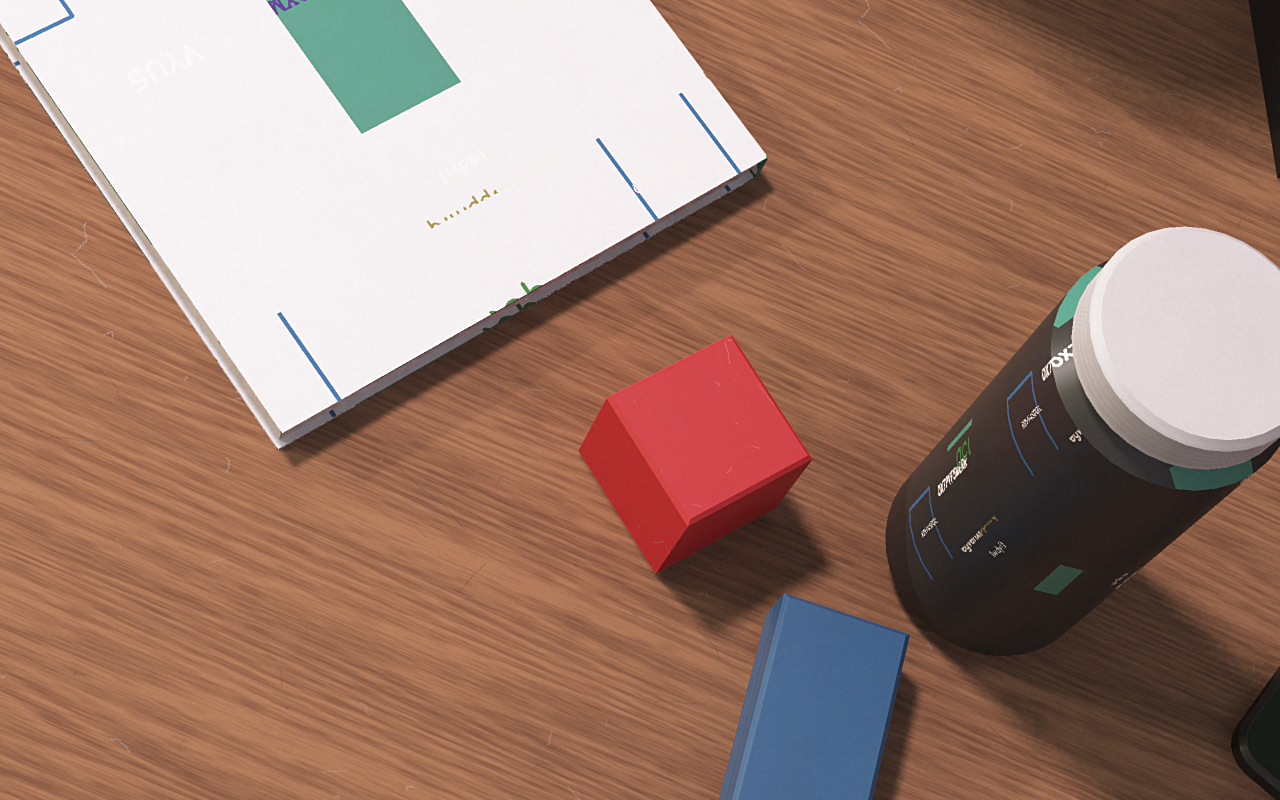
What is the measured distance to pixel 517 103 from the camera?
74.8 cm

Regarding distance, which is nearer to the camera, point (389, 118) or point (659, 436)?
point (659, 436)

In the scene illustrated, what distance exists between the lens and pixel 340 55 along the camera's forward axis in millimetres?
741

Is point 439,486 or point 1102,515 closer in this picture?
point 1102,515

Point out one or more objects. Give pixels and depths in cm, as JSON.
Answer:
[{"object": "jar", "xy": [1095, 443], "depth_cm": 60.6}]

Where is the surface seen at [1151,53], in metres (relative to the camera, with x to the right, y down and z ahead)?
(0.156, -0.106, 0.817)

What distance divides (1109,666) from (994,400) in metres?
0.119

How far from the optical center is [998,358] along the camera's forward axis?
30.08 inches

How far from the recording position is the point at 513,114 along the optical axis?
74.6cm

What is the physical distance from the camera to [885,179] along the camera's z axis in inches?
30.66

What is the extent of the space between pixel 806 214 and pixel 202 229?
0.174m

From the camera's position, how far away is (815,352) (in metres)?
0.752

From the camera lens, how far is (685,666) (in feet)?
2.321

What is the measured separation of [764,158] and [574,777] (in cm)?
18.7

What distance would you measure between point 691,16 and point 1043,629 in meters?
0.212

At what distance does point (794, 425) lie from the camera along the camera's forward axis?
2.433 ft

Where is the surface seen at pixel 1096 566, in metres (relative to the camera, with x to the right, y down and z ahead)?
(0.112, 0.041, 0.655)

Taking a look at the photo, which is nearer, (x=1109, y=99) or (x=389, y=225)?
(x=389, y=225)
